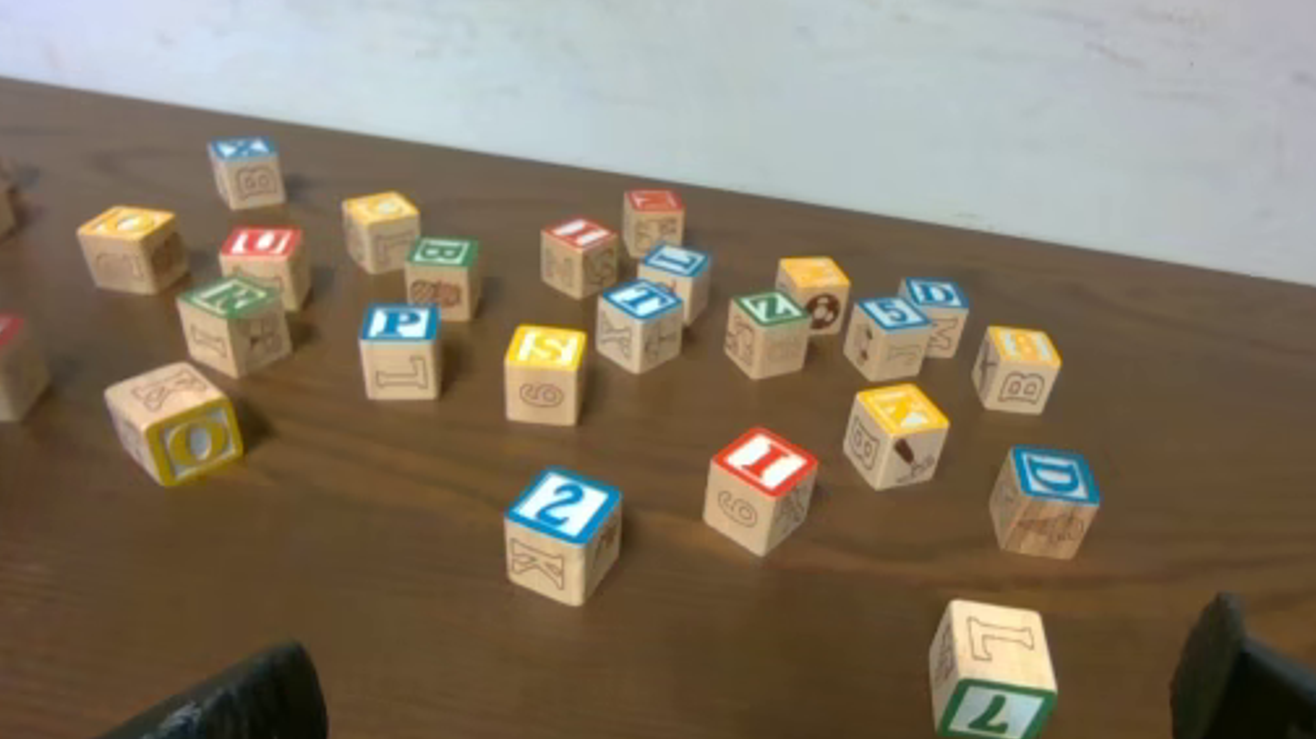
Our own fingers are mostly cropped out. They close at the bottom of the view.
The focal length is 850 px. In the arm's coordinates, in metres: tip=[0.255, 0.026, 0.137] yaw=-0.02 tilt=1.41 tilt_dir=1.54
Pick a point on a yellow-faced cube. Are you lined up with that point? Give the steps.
Yellow-faced cube: pixel (171, 411)
Spot straight below the gripper: below the image
Offset right in the image ~ -0.193 m
Offset up in the image ~ 0.182 m
Image right, in the arm's axes = (cos(yaw), sin(yaw)) = (cos(-0.02), sin(-0.02)) = (1.000, -0.020)
Image up, in the arm's axes = (-sin(yaw), cos(yaw)) = (0.020, 1.000)
Move = offset right * image right + offset up * image up = -0.193 * (1.000, -0.020) + 0.182 * (0.020, 1.000) = (-0.189, 0.186) m
Target = tip + move = (0.255, 0.026) + (-0.189, 0.186) = (0.066, 0.212) m
Distance to move = sqrt((-0.189)**2 + 0.186**2) = 0.265 m
Lined up (within 0.02 m)? 0.265 >= 0.02, so no
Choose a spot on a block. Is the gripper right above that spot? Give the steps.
Block: pixel (567, 513)
Spot straight below the gripper: below the image
Offset right in the image ~ -0.048 m
Offset up in the image ~ 0.152 m
Image right, in the arm's axes = (cos(yaw), sin(yaw)) = (cos(-0.02), sin(-0.02)) = (1.000, -0.020)
Image up, in the arm's axes = (-sin(yaw), cos(yaw)) = (0.020, 1.000)
Move = offset right * image right + offset up * image up = -0.048 * (1.000, -0.020) + 0.152 * (0.020, 1.000) = (-0.045, 0.153) m
Target = tip + move = (0.255, 0.026) + (-0.045, 0.153) = (0.210, 0.179) m
Distance to move = sqrt((-0.045)**2 + 0.153**2) = 0.159 m
Lined up (within 0.02 m)? 0.159 >= 0.02, so no
